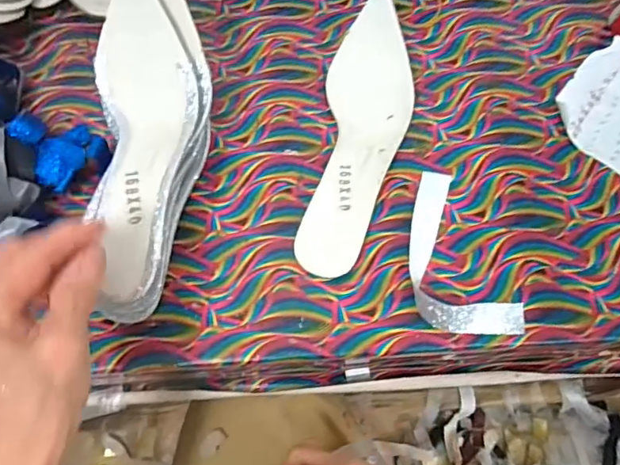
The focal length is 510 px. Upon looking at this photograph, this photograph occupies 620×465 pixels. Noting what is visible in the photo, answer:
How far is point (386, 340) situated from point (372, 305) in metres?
0.03

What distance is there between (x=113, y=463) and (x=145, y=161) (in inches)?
32.61

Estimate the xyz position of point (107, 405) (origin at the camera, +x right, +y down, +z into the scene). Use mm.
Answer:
(-176, 150, 439)

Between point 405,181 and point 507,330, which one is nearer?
point 507,330

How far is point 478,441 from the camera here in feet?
3.19

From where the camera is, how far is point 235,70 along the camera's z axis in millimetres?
501

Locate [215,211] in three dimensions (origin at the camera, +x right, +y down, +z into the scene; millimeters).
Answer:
(-81, -18, 434)

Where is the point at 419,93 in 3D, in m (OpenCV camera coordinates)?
(0.103, -0.132, 0.482)

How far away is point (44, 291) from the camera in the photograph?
275mm

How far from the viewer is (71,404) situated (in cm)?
25.7

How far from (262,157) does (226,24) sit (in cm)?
16.9

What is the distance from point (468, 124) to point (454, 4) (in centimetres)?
15.2

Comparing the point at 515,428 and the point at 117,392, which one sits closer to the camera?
the point at 117,392

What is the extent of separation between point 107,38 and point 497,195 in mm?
346

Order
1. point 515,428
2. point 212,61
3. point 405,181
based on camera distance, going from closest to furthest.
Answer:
point 405,181
point 212,61
point 515,428

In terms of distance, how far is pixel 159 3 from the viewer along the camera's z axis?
0.41m

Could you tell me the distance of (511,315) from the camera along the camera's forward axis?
0.39m

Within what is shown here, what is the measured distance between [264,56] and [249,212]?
0.573 ft

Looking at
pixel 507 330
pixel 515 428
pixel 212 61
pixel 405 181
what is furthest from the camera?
pixel 515 428

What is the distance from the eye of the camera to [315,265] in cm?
40.7

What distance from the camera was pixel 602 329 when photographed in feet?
1.26

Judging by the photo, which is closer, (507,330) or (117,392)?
(507,330)

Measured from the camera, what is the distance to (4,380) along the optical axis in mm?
245
